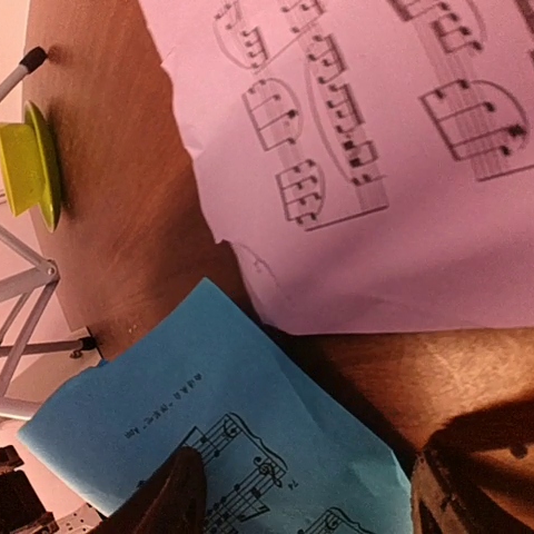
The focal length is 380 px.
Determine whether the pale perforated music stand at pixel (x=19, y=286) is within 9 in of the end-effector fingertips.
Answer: nope
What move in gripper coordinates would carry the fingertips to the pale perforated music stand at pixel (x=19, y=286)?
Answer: left by 9.8 in / down by 1.5 in / forward by 6.9 in
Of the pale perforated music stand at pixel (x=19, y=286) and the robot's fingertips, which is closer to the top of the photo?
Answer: the pale perforated music stand at pixel (x=19, y=286)
